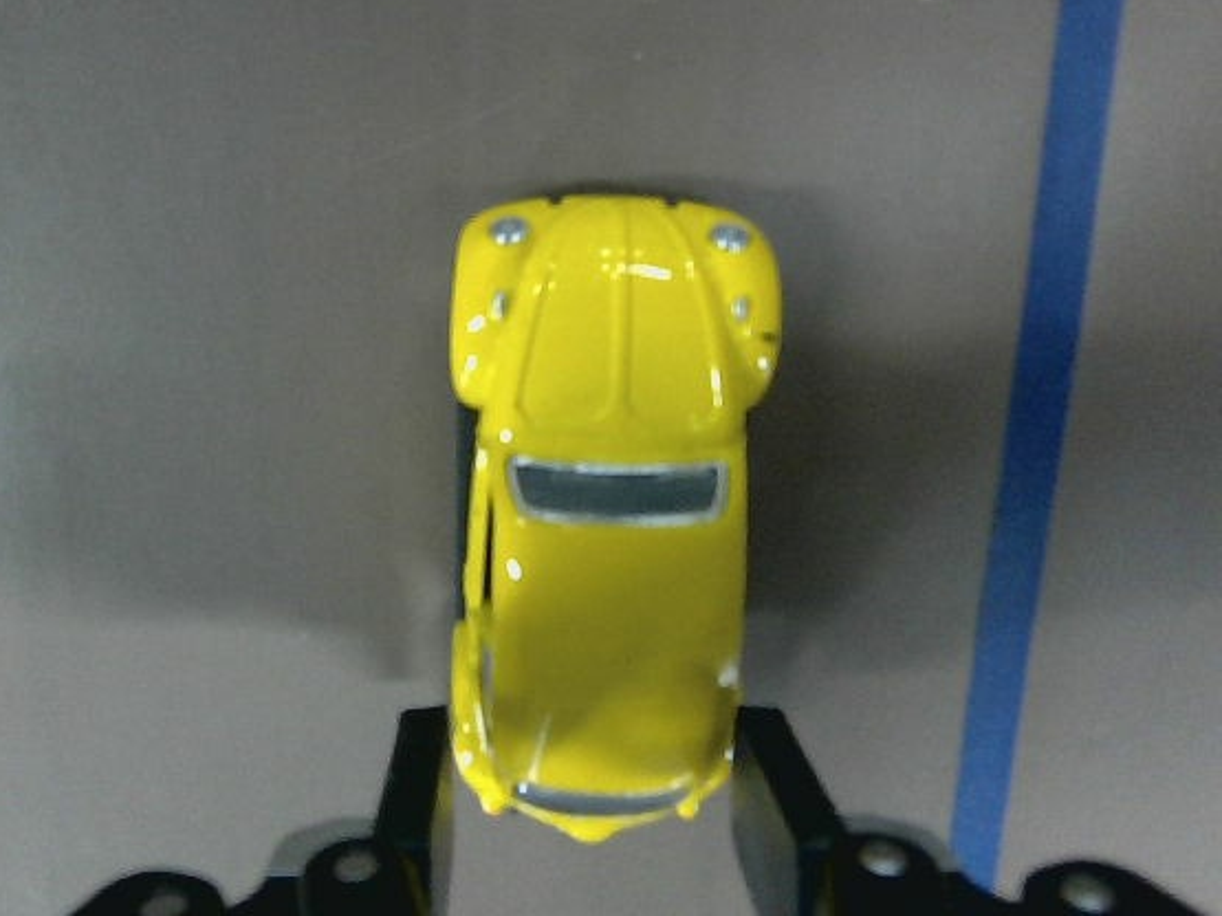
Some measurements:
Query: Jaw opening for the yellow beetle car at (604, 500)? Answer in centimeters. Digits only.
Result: 3.9
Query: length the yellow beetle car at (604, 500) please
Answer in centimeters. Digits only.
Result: 9.1
